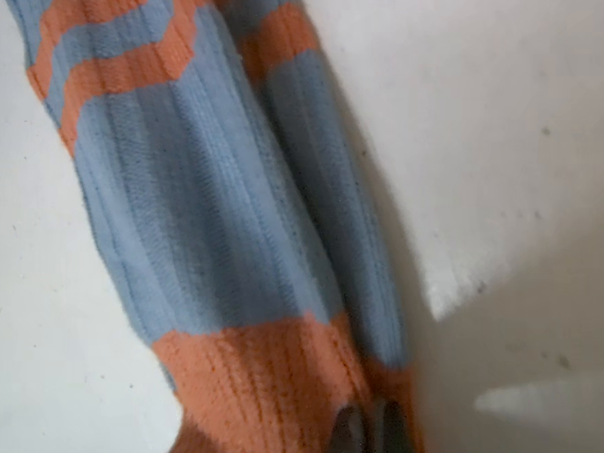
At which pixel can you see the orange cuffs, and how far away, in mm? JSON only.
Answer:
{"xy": [263, 410], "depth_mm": 109}

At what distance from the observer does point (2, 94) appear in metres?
0.19

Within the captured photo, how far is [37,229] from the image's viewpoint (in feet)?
0.65

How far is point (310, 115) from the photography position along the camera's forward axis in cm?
9.3

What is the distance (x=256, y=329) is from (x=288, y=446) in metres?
0.02

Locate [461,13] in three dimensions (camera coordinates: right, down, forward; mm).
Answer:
(27, -34, 72)

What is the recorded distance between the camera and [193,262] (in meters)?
0.11

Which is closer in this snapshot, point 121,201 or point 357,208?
point 357,208

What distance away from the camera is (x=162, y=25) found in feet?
0.35

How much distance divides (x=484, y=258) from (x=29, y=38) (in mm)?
146

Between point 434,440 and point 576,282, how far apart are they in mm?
46

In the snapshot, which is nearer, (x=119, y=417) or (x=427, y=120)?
(x=427, y=120)

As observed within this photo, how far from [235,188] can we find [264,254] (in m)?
0.02

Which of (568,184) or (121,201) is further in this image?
(121,201)

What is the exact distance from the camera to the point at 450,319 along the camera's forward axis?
90mm

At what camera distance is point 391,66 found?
0.08 meters

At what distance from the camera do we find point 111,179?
120 mm

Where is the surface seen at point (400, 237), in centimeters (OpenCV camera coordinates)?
(2.0, 0.2, 9.2)
